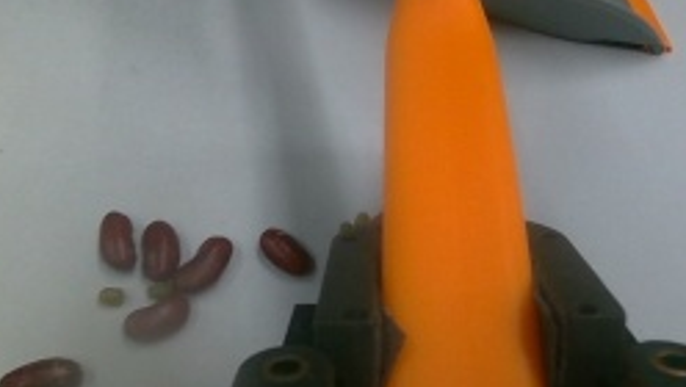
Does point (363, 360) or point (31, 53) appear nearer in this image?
point (363, 360)

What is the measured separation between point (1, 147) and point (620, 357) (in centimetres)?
15.9

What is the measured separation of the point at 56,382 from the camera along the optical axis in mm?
130

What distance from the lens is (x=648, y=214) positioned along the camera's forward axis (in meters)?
0.186

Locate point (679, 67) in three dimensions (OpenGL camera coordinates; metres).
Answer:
(0.134, 0.050, -0.232)

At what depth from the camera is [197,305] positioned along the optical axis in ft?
0.484

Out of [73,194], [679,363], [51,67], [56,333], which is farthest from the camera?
[51,67]

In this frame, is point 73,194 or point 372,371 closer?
point 372,371

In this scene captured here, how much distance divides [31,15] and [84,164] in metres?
0.060

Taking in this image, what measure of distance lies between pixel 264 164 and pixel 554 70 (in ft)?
0.377

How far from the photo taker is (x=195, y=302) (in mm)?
148

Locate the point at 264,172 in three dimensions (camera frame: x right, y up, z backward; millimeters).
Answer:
(-22, 6, -173)

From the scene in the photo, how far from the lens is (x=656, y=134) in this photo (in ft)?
0.683

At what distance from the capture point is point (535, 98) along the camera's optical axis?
209 millimetres

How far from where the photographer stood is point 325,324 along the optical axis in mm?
76

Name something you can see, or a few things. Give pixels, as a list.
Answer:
- orange brush [446, 114]

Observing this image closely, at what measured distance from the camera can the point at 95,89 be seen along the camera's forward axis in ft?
0.594

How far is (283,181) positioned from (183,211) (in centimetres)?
2.8
